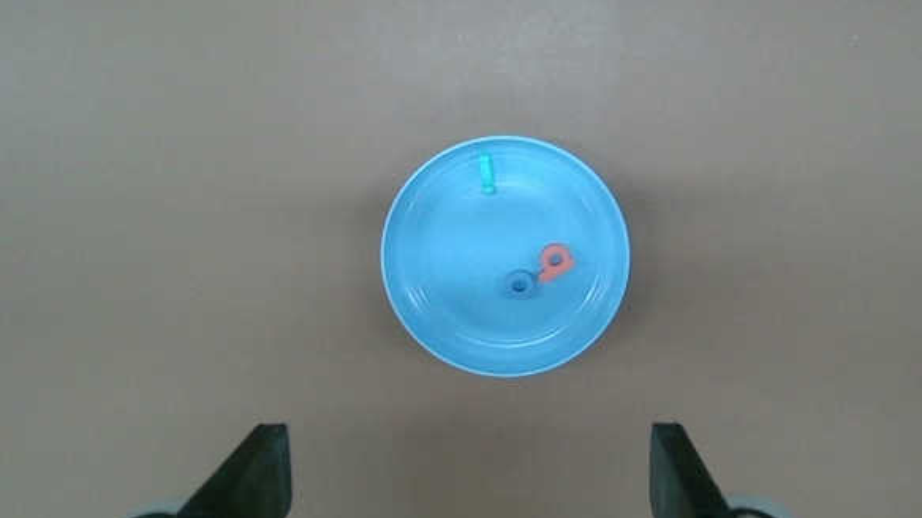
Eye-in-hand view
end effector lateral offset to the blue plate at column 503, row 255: right by 0.004 m
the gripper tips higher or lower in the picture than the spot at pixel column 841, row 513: higher
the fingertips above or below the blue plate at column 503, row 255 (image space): below
